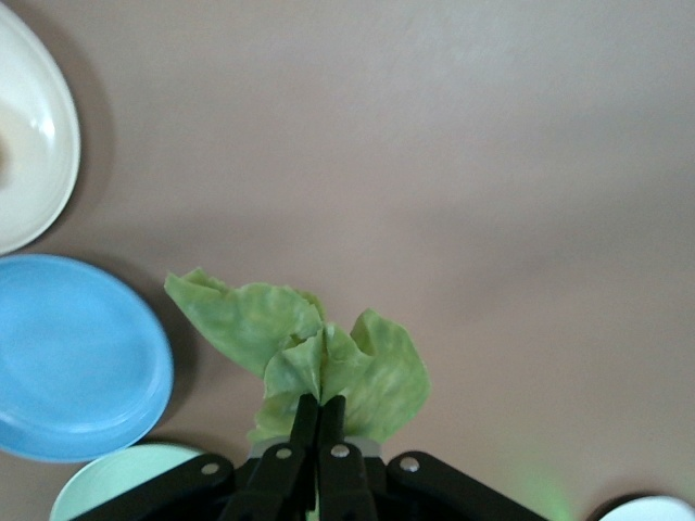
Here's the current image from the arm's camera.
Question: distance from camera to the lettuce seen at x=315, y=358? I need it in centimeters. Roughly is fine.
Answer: 15

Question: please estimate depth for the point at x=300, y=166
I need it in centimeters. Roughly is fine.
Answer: 35

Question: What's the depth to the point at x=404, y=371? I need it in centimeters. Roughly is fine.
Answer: 16

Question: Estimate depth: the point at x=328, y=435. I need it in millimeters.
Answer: 128

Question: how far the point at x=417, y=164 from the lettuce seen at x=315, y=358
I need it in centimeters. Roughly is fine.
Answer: 24

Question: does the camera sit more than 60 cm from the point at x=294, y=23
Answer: no

